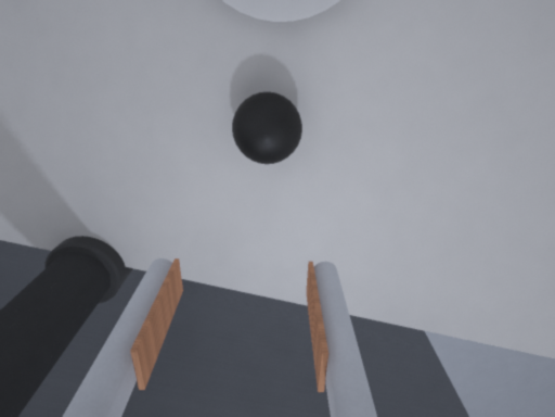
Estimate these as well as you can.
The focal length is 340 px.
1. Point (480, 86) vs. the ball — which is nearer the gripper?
The ball.
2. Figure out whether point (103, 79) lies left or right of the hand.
Left.
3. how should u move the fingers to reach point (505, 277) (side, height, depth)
Right by 30.3 cm, down by 18.9 cm, forward by 25.0 cm.
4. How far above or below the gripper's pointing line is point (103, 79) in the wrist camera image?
Up by 4.6 cm.
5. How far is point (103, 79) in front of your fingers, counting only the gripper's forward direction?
25.7 cm.
